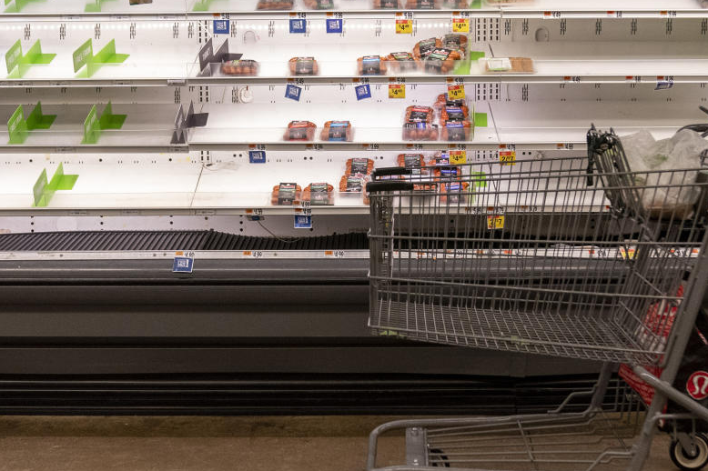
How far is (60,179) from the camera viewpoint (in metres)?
3.66

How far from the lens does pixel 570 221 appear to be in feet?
12.1

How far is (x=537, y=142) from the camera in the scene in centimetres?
343

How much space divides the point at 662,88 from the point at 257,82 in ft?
6.08

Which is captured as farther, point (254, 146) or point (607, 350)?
point (254, 146)

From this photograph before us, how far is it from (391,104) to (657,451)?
1843mm

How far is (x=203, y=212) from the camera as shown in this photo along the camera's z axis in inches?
137

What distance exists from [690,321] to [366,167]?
1.78 m

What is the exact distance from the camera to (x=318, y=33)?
3.74 meters

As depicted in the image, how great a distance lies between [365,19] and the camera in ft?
12.3

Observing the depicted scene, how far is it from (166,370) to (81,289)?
1.54 ft

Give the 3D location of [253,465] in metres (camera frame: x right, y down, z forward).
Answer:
(-0.37, 0.84, 3.03)

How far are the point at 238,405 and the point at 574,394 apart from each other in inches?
52.2

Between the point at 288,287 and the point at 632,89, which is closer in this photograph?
the point at 288,287

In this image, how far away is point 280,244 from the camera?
11.2ft

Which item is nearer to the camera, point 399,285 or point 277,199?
point 399,285

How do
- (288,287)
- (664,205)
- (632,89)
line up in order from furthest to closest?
1. (632,89)
2. (288,287)
3. (664,205)

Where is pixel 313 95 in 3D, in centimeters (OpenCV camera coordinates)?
(-19, -66, 384)

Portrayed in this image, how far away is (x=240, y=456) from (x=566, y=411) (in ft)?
4.28

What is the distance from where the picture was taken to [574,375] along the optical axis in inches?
130

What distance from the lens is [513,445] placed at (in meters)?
2.89

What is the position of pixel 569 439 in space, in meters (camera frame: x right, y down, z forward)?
(0.77, 0.73, 2.98)

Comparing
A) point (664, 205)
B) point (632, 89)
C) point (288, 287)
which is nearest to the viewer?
point (664, 205)
